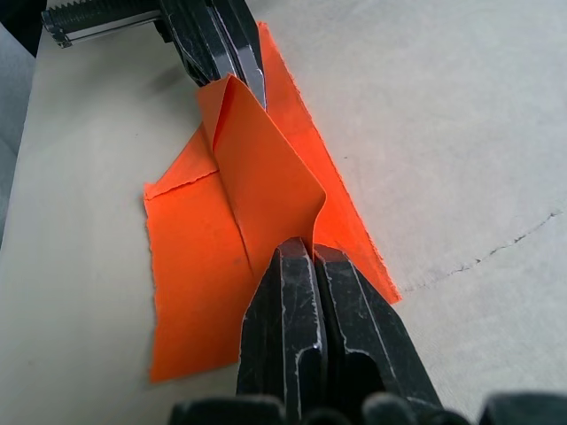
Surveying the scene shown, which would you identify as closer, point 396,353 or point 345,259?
point 396,353

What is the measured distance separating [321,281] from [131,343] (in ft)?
0.243

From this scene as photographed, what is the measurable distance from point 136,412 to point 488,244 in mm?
113

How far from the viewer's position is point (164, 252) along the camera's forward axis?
12.5 centimetres

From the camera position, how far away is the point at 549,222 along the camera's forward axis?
0.092 m

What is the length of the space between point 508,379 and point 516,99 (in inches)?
3.35

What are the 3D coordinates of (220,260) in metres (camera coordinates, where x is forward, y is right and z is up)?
(0.116, -0.021, -0.017)

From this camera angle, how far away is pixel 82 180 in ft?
0.512

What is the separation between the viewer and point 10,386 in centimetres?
11.7

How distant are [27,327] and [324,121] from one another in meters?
0.134

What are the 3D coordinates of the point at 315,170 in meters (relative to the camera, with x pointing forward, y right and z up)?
(0.119, 0.011, 0.014)

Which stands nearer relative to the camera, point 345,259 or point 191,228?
point 345,259

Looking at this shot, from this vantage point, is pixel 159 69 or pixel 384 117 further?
pixel 159 69

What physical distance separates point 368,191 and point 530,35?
0.271ft

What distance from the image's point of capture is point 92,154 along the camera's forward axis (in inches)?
6.39

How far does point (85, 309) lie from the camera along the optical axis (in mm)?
125

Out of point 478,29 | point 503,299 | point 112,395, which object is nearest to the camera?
point 503,299

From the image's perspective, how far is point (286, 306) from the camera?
65mm

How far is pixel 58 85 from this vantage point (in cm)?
19.8

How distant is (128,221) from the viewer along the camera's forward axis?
139 mm

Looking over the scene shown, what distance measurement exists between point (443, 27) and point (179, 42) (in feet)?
0.335

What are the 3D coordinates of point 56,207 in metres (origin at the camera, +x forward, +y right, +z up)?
(0.152, -0.102, 0.001)

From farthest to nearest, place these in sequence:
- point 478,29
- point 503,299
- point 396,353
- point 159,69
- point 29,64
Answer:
1. point 29,64
2. point 159,69
3. point 478,29
4. point 503,299
5. point 396,353
